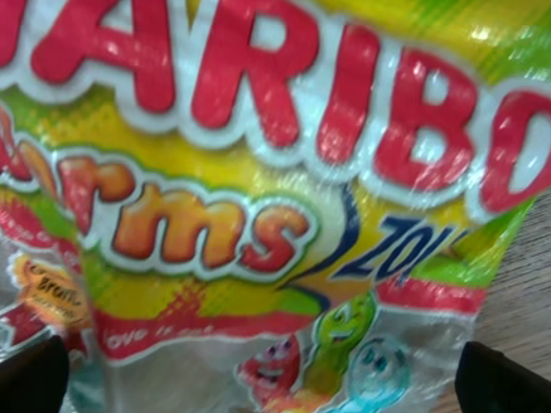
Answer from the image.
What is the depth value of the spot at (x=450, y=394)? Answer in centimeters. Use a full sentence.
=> In this image, the depth of the spot at (x=450, y=394) is roughly 12.0 centimeters.
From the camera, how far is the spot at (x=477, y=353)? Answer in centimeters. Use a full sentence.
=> In this image, the depth of the spot at (x=477, y=353) is roughly 8.8 centimeters.
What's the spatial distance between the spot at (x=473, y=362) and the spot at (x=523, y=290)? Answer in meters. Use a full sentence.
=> The actual distance between the spot at (x=473, y=362) and the spot at (x=523, y=290) is close to 0.035 meters.
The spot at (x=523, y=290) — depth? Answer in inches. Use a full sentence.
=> Seen from the camera, the spot at (x=523, y=290) lies at a depth of 4.4 inches.
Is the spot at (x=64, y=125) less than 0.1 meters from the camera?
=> yes
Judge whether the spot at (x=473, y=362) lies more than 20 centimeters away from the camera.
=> no
